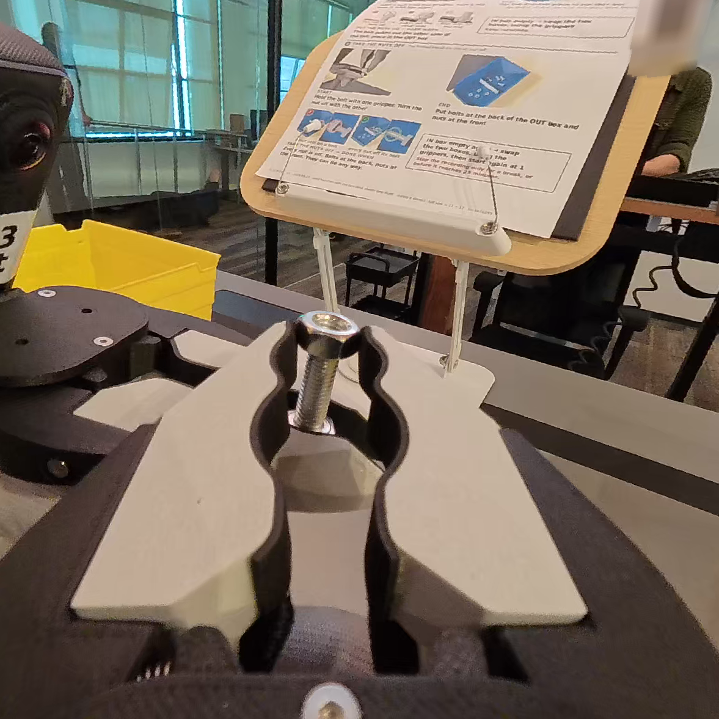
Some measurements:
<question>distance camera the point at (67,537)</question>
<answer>From the lens, the point at (67,537) is about 69 millimetres away.</answer>
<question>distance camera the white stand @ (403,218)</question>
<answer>From the lens, the white stand @ (403,218) is about 398 millimetres away.</answer>
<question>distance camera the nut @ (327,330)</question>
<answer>From the lens, the nut @ (327,330) is about 135 millimetres away.</answer>
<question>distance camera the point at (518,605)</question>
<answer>From the lens, the point at (518,605) is about 64 millimetres away.</answer>
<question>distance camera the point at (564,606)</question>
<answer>From the lens, the point at (564,606) is about 65 millimetres away.</answer>
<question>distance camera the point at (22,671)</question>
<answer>From the lens, the point at (22,671) is about 53 millimetres away.</answer>
